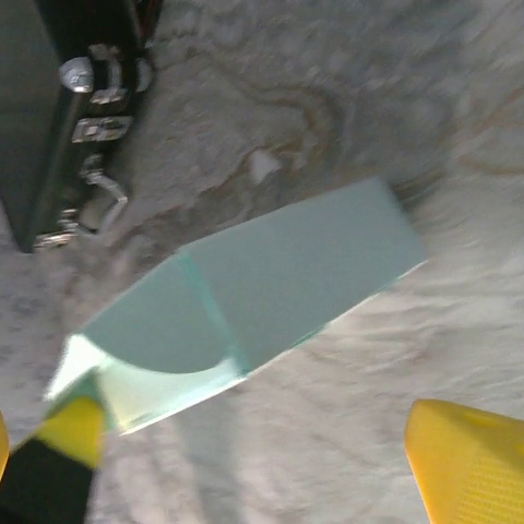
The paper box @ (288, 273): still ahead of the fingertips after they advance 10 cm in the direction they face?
no
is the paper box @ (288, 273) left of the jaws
no
